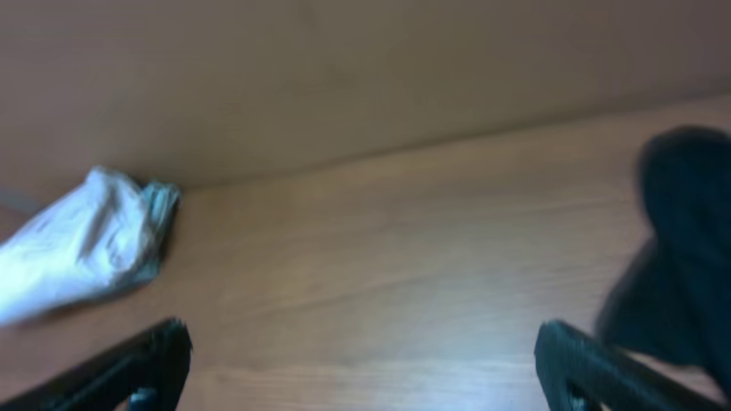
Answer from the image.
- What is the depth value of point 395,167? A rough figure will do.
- 68 centimeters.
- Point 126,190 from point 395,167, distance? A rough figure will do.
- 54 centimeters.
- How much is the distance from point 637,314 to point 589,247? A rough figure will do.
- 10 centimeters.
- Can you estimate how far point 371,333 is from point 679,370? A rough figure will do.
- 35 centimeters.
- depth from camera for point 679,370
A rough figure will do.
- 40 centimeters.
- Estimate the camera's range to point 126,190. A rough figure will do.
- 74 centimeters.
